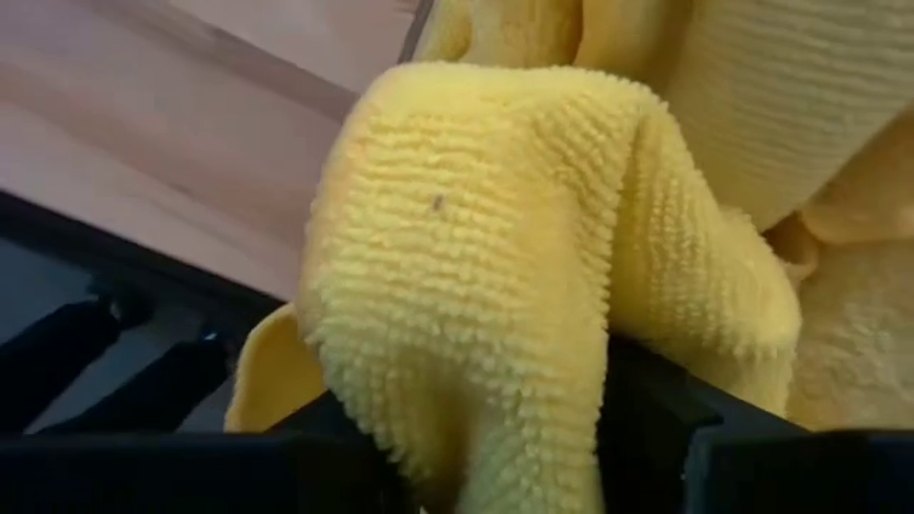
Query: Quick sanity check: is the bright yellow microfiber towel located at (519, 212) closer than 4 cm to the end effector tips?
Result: Nope.
